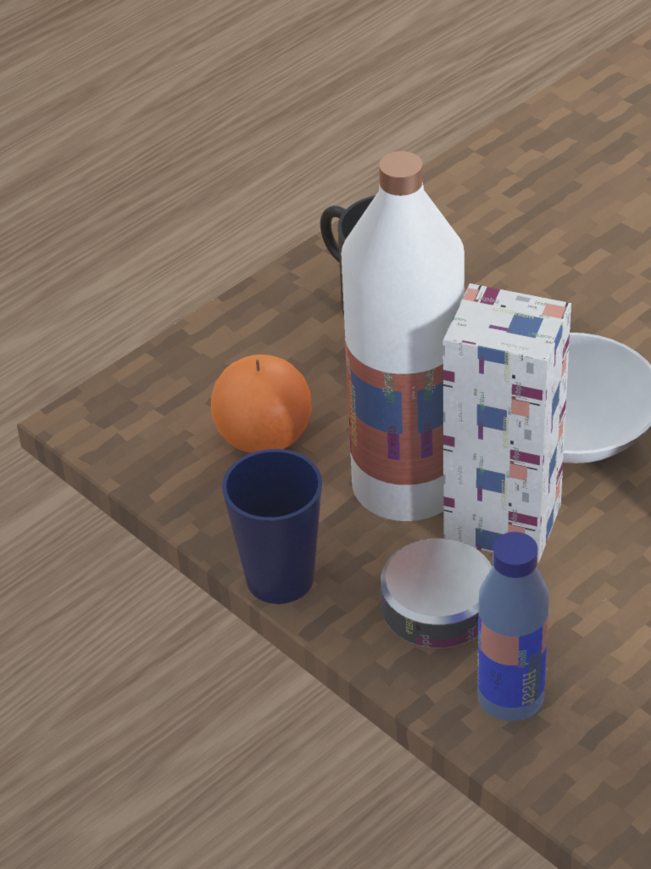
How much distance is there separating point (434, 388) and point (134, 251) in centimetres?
156.6

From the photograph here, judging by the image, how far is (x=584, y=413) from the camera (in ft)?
5.66

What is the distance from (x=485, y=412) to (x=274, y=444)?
0.721ft

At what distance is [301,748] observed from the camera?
2413 millimetres

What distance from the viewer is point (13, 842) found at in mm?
2337

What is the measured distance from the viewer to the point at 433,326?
1.52 metres

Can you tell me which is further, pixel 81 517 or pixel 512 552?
pixel 81 517

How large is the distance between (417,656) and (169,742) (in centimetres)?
92.6

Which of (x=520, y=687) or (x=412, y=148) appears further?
(x=412, y=148)

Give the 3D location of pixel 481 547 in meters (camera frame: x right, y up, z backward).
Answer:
(0.120, -0.087, -1.625)

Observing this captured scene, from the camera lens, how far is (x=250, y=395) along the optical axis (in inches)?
65.45

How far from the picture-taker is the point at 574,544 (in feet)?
5.34

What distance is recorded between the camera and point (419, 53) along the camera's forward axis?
3401 millimetres

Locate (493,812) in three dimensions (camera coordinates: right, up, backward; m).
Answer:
(0.117, -0.263, -1.479)

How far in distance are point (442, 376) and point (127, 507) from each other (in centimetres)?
28.7

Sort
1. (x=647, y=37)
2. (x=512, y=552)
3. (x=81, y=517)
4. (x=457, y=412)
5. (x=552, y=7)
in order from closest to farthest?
(x=512, y=552), (x=457, y=412), (x=647, y=37), (x=81, y=517), (x=552, y=7)

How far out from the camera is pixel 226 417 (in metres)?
1.67
